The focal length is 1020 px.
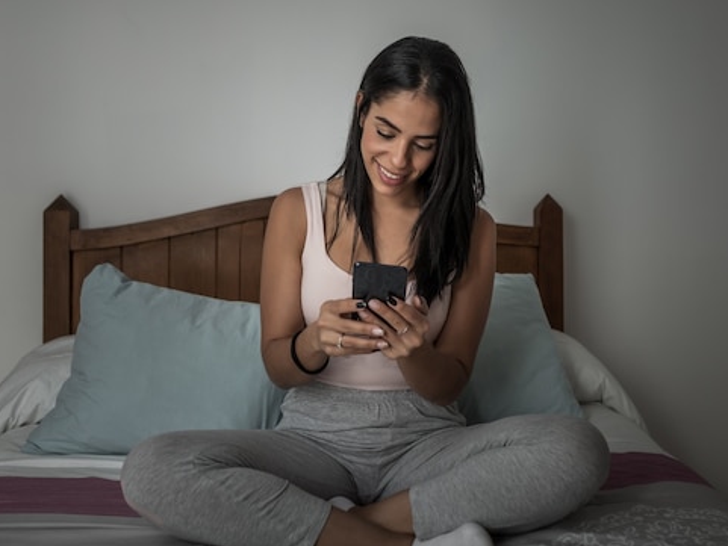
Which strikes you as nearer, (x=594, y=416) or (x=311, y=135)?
(x=594, y=416)

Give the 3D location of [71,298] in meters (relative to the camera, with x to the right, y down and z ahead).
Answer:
(-0.75, 0.07, 2.63)

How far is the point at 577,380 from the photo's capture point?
2.41 meters

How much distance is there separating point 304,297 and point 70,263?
3.54 ft

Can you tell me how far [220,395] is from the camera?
207 cm

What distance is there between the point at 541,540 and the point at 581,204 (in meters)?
1.59

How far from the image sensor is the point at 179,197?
2.70 m

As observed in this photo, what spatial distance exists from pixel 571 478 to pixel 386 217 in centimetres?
65

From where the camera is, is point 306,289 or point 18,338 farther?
point 18,338

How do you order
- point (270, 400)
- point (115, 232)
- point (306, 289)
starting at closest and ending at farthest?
point (306, 289) → point (270, 400) → point (115, 232)

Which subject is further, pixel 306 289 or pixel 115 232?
pixel 115 232

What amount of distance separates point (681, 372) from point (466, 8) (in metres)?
1.19

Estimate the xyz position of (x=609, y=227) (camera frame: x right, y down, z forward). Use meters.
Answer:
(0.69, -0.13, 2.84)

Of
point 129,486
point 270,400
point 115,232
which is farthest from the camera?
point 115,232

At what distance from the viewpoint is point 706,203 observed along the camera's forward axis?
286cm

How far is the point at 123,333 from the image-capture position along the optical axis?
2154 mm

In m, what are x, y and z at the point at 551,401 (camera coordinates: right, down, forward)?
(0.40, 0.28, 2.17)

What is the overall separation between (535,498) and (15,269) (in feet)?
5.74

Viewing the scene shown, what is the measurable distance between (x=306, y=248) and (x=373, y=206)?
0.16 m

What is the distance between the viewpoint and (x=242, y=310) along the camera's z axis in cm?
225

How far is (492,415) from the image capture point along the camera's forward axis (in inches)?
83.6

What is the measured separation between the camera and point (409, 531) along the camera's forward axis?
1.41 metres

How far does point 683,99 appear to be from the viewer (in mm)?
2855
